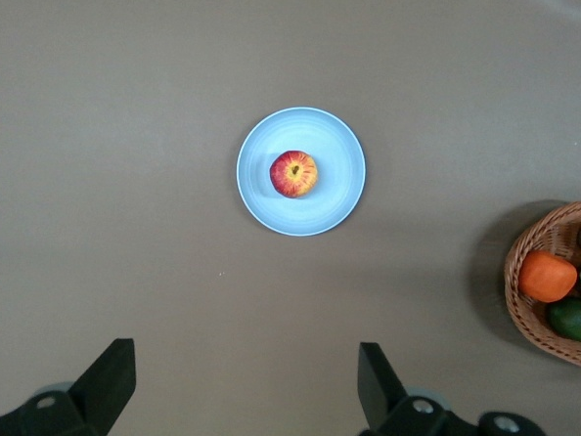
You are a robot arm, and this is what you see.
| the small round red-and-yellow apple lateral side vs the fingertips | Right |
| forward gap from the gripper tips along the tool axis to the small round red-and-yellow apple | 39.6 centimetres |
